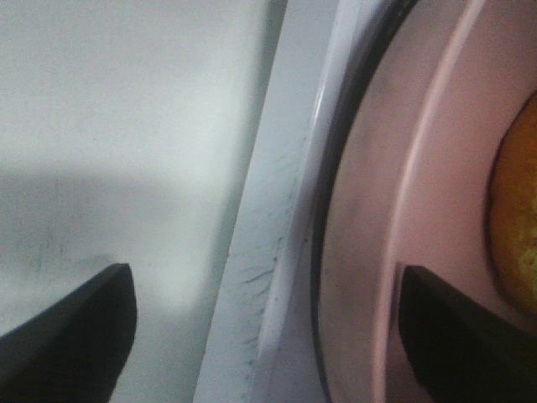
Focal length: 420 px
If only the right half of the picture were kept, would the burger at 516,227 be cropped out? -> no
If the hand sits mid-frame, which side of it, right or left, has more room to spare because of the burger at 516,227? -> left
